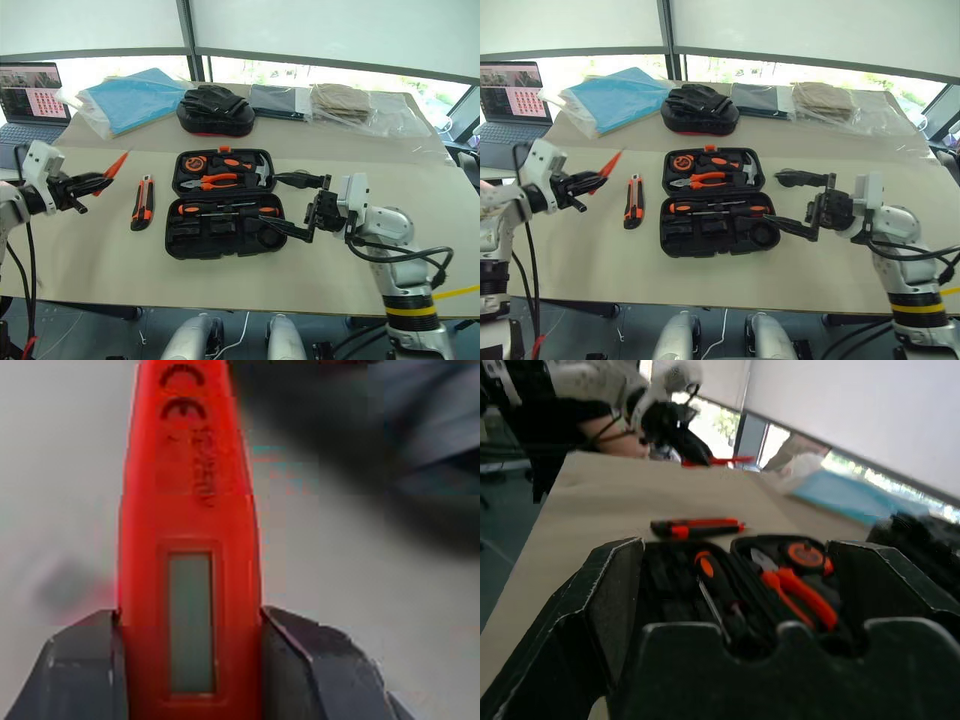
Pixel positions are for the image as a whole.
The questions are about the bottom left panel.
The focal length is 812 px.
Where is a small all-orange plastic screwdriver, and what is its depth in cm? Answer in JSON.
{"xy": [191, 594], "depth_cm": 8.8}
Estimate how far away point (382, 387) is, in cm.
20.8
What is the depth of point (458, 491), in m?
0.195
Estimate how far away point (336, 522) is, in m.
0.198
